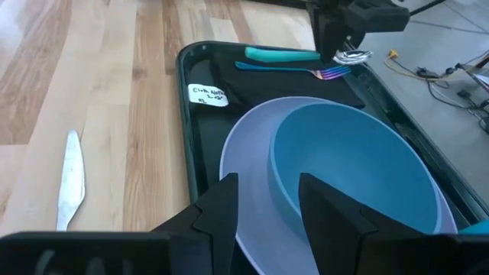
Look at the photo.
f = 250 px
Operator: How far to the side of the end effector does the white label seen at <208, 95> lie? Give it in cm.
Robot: From here, 5.8 centimeters to the left.
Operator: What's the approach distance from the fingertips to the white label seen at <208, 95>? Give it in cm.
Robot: 22.0 centimeters more.
